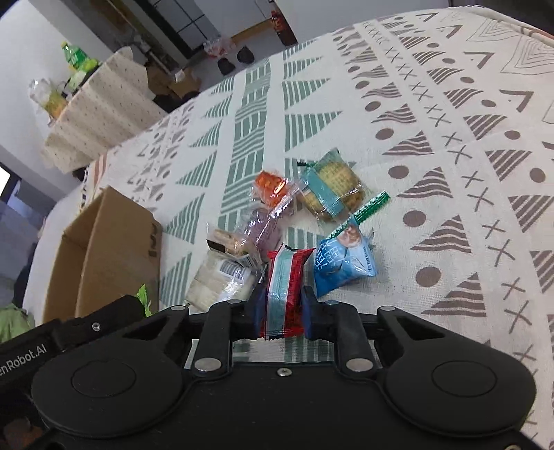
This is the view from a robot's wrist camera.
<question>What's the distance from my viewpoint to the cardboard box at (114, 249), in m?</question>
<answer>approximately 0.221 metres</answer>
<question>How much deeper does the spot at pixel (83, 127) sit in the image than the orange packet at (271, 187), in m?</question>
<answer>approximately 0.429 metres</answer>
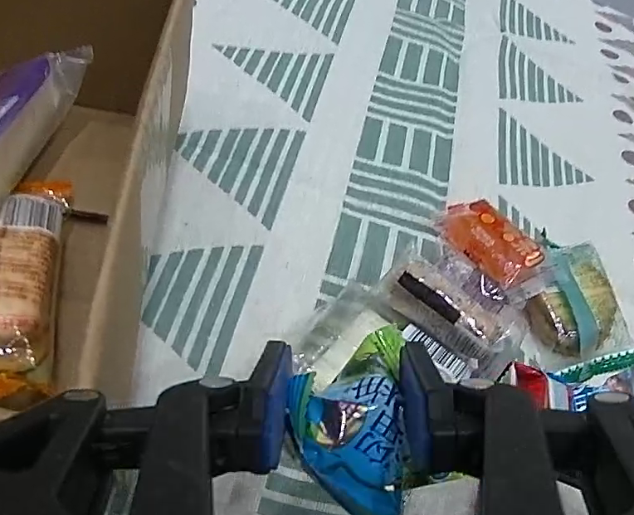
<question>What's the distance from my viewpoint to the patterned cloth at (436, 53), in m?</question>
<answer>approximately 0.405 metres</answer>
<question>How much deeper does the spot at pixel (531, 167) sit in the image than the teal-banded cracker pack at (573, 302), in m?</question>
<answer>approximately 0.076 metres</answer>
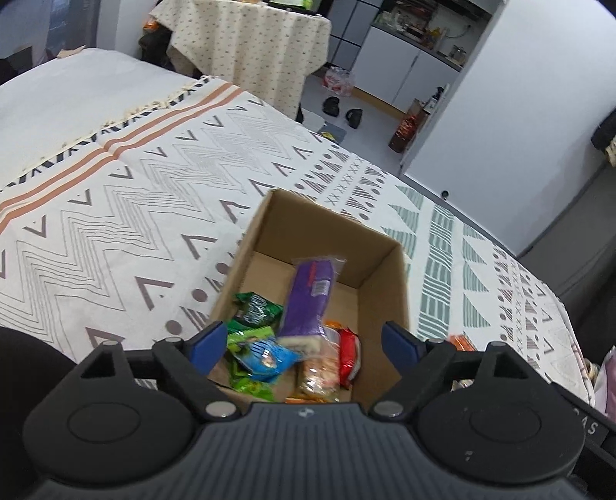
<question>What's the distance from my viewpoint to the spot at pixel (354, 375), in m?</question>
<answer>approximately 0.263 metres</answer>
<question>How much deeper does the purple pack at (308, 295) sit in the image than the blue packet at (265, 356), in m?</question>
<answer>approximately 0.066 metres</answer>
